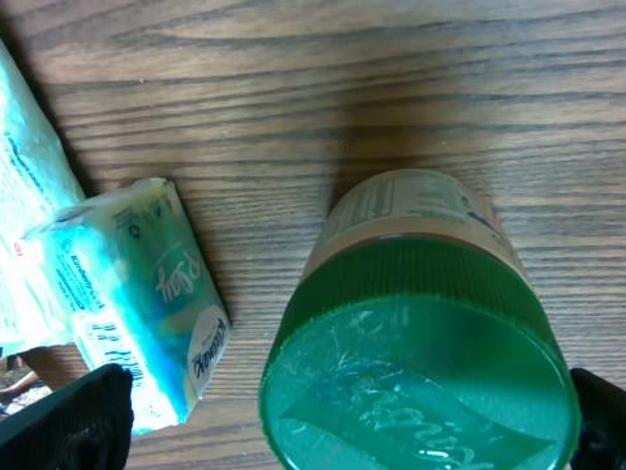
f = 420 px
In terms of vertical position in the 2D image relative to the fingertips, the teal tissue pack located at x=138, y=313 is further up.
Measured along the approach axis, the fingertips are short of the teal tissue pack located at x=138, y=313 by 4 cm.
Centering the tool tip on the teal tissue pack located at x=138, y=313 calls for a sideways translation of 7 cm left.
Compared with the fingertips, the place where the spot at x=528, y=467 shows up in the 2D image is lower.
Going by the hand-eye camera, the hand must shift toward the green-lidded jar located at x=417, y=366 up.
